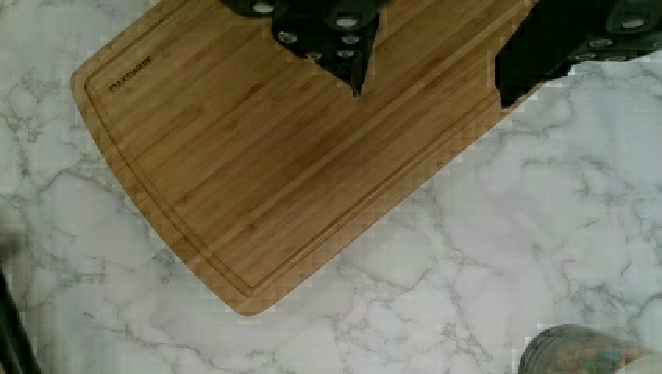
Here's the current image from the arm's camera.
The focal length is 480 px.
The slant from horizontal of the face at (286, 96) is 2 deg.
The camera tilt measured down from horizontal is 83 deg.
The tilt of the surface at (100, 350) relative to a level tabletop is 0 deg.
